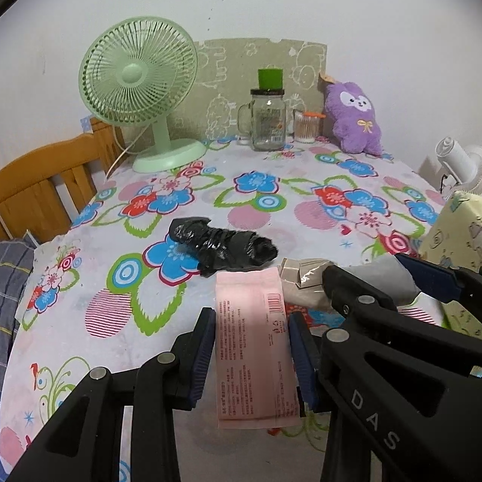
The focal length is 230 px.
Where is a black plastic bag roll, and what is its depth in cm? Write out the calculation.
Pixel: (223, 246)
Endpoints: (213, 274), (227, 228)
Size in pixels = sqrt((227 - 213)^2 + (274 - 228)^2) = 48 px
True size: about 4.7 cm
Distance from the camera = focal length * true size / size in pixels = 230 * 4.7 / 48 = 22.5 cm
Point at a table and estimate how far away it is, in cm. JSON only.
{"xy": [265, 218], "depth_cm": 29.2}
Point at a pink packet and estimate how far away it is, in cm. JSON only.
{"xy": [253, 349], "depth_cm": 11.0}
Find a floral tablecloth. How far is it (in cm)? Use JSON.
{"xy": [96, 331], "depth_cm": 17.8}
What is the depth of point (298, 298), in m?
0.129
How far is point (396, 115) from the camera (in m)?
0.541
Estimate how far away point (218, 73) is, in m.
0.450
